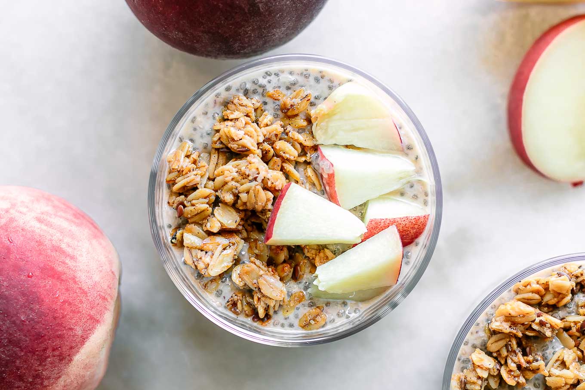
Ignore everything else; how wide is the chia seed pudding near <274, 109>, in mm? Reply in plain English. 82 millimeters or so.
Is the clear glass cup near <248, 326>'s width under 60 millimeters? Write 1 for yes and 0 for no. 0
What's the peach slice near <360, 174>'s width, in mm? Reply in plain English. I'd estimate 16 millimeters.
I'm wondering how far the peach slice near <360, 174> is from the peach flesh near <401, 224>. (in mm) Reply in plain English. roughly 21 millimeters
